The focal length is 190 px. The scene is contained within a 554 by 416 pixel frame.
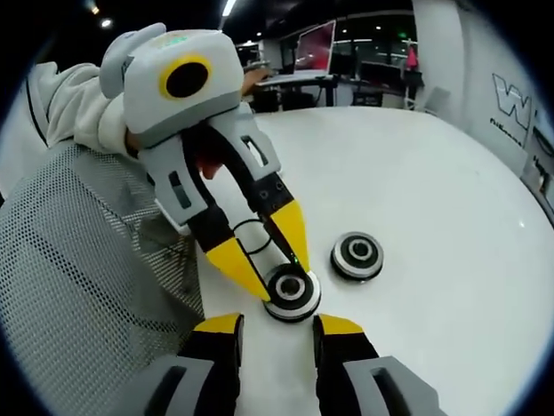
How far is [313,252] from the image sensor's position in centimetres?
16.0

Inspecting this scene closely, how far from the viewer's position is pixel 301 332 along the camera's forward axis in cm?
10.9

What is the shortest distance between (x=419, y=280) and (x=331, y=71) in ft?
2.185

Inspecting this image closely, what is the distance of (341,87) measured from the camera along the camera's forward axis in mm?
1682

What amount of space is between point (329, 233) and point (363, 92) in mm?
2214

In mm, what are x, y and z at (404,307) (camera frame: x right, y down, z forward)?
(102, 77, 108)

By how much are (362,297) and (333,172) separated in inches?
6.87

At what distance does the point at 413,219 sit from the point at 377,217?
0.159 feet

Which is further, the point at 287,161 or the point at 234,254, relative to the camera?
the point at 287,161

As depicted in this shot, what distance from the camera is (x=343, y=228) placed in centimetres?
17.6

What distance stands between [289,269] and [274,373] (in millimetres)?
77

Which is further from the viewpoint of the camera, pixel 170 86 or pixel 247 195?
pixel 247 195

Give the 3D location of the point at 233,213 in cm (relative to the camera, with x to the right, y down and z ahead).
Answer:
(-4.9, 0.6, 20.6)

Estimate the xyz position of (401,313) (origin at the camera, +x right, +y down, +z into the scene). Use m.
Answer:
(0.098, 0.080, 0.105)

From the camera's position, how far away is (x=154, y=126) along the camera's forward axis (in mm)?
81

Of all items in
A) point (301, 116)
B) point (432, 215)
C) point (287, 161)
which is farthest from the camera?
point (301, 116)

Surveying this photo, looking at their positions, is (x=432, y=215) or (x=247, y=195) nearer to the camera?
(x=247, y=195)

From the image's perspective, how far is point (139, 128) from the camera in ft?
0.248

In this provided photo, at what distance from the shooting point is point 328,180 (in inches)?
9.39

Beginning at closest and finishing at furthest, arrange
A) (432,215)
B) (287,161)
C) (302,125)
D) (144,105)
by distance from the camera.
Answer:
(144,105) < (432,215) < (287,161) < (302,125)

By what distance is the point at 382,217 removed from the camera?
18.2 centimetres

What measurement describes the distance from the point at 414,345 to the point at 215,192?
274mm

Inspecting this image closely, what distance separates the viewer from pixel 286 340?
10.6 cm
